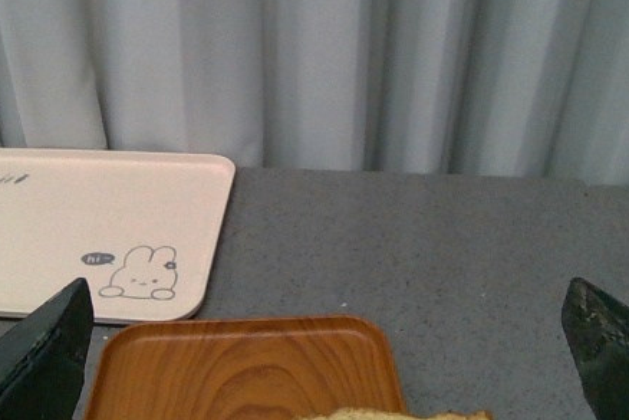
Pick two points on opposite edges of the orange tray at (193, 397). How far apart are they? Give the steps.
Actual size ≈ 22.2 cm
Edges: (87, 415), (404, 405)
Size in pixels = √((404 - 87)² + (415 - 405)²) = 317 px
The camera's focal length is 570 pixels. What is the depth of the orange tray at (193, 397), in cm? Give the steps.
Depth = focal length × actual size / size in pixels = 570 × 22.2 / 317 = 39.9 cm
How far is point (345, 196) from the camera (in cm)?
64.1
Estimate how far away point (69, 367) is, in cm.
8.9
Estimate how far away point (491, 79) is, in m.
0.647
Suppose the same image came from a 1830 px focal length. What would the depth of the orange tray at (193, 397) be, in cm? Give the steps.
Depth = focal length × actual size / size in pixels = 1830 × 22.2 / 317 = 128.2 cm
